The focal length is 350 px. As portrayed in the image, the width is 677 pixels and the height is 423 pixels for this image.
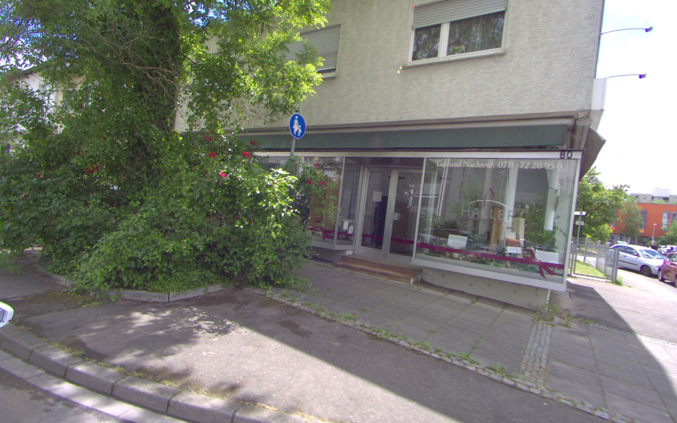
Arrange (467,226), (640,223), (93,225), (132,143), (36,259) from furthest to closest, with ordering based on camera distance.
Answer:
(640,223)
(467,226)
(36,259)
(132,143)
(93,225)

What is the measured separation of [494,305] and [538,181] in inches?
251

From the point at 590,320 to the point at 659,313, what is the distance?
3.39m

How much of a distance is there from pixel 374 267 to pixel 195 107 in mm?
4906

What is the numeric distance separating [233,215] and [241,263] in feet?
2.37

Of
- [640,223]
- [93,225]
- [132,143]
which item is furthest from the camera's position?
[640,223]

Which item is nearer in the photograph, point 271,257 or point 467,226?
point 271,257

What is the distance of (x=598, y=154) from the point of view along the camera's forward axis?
22.5ft

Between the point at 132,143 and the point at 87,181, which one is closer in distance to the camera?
the point at 132,143

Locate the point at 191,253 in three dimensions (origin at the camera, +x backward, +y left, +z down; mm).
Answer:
(-4926, 2105, 451)

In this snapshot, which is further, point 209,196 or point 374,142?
point 374,142

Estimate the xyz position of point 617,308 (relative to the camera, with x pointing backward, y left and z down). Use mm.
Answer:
(-7859, -6268, 1915)

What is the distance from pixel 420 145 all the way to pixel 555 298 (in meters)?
4.72

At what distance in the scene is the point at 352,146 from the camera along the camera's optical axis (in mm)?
8187

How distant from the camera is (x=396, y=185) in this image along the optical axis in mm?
8758

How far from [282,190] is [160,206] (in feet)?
6.29

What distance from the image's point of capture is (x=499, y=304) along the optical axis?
667cm

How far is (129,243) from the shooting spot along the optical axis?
14.9 feet

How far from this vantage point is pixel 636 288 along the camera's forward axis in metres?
12.4

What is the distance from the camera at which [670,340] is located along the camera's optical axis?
583cm

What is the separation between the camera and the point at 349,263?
8.45 meters

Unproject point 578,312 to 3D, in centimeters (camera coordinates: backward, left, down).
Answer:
(-688, -471, 175)

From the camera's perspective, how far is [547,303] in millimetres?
6484
